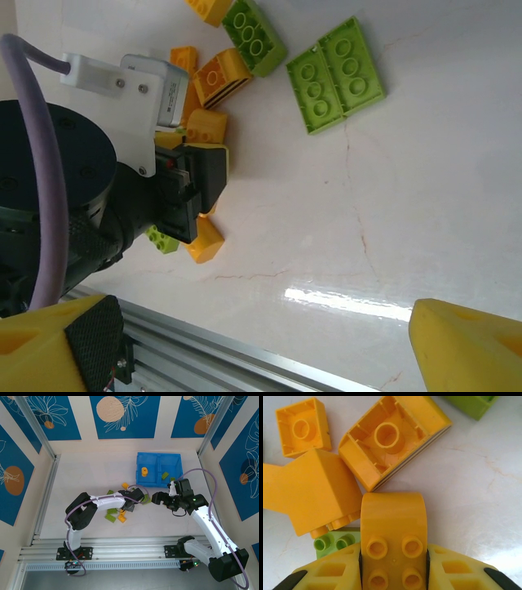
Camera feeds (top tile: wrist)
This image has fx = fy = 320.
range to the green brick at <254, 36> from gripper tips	24.5 centimetres
